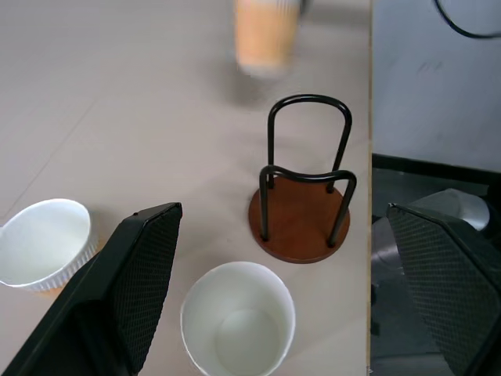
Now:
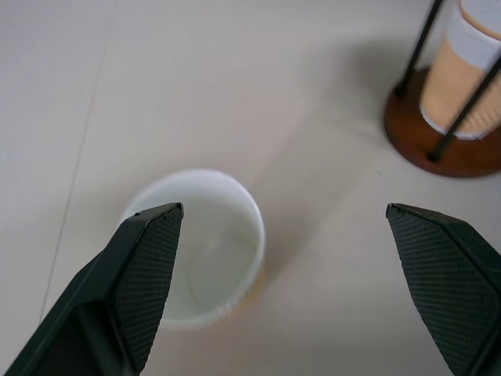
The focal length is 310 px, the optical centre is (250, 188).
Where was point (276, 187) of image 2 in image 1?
hidden
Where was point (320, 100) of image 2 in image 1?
[226, 177]
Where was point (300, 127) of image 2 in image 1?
[203, 192]
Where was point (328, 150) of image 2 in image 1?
[212, 215]
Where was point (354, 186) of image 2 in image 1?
[216, 246]
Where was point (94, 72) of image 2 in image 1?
[91, 106]
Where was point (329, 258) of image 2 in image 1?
[171, 291]
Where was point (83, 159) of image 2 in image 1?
[51, 165]
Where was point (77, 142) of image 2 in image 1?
[53, 151]
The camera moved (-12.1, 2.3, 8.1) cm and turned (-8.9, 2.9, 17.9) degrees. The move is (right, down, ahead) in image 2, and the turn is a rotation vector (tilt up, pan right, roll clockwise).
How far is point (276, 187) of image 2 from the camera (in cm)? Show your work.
Same point in image 1: hidden, so can't triangulate
Estimated depth: about 25.2 cm
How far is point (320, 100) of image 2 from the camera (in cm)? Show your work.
Same point in image 1: (226, 177)
Lens distortion: small
Corrected for the turn = (226, 177) rotated by (8.9, -2.9, -17.9) degrees = (200, 139)
Disparity in x = 200 - 320 = -120 px
Pixels from centre = 200 - 250 = -50 px
Depth = (focal length * move right - pixels from centre * move ahead) / disparity = (310 * (-12.1) - (-50) * 8.1) / (-120) = (-3751 - (-405)) / (-120) = -3346 / (-120) = 27.9 cm
